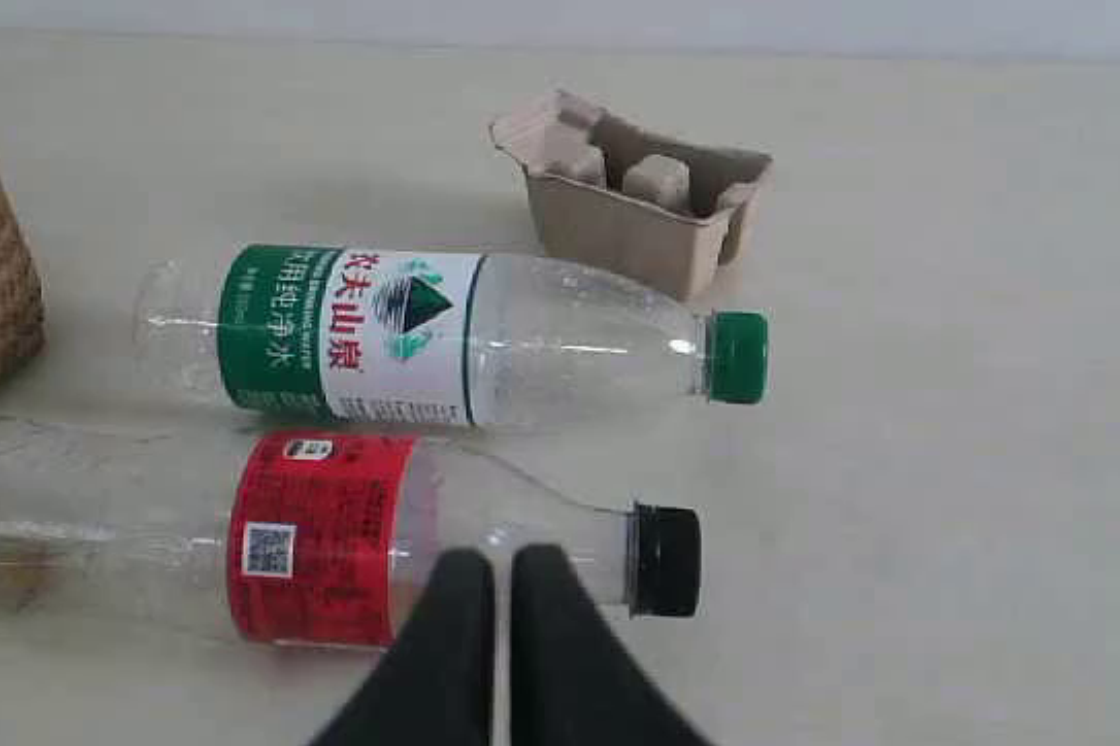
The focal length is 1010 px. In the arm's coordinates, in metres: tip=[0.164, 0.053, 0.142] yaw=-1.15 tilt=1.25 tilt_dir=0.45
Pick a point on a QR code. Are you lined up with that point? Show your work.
QR code: at (269, 551)
Going straight down, the gripper lands: below the image
Offset right in the image ~ -0.071 m
Offset up in the image ~ 0.110 m
Image right, in the arm's axes = (cos(yaw), sin(yaw)) = (cos(-1.15), sin(-1.15)) = (0.408, -0.913)
Image up, in the arm's axes = (-sin(yaw), cos(yaw)) = (0.913, 0.408)
Move = offset right * image right + offset up * image up = -0.071 * (0.408, -0.913) + 0.110 * (0.913, 0.408) = (0.071, 0.110) m
New position = tip + move = (0.164, 0.053) + (0.071, 0.110) = (0.235, 0.163) m
Distance to move = sqrt(0.071**2 + 0.110**2) = 0.131 m
Lined up (within 0.02 m)? 0.131 >= 0.02, so no
